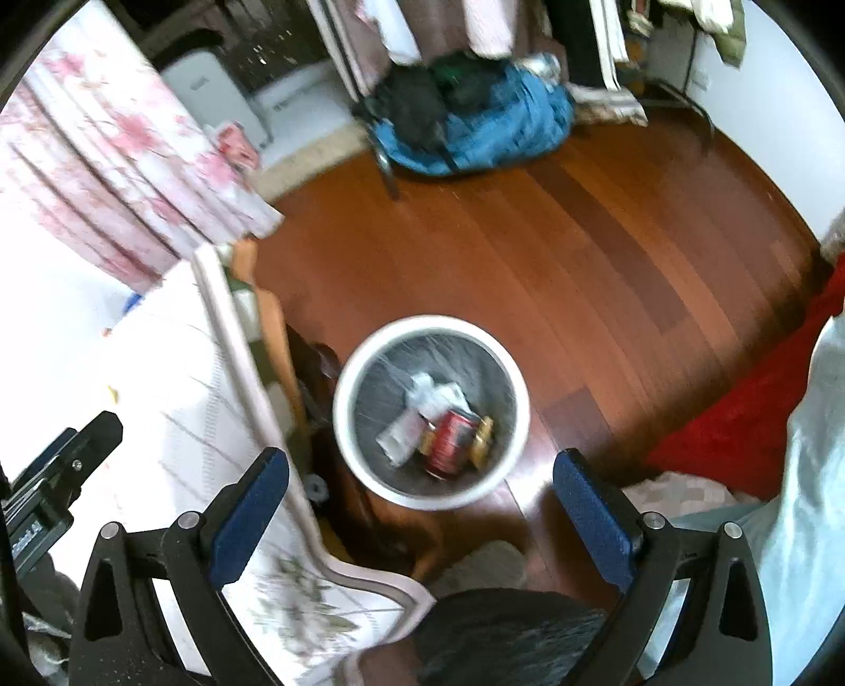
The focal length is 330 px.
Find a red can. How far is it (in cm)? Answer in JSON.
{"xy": [447, 458], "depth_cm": 47.2}
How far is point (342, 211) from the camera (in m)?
0.911
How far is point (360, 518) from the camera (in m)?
0.592
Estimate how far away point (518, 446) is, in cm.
35.2
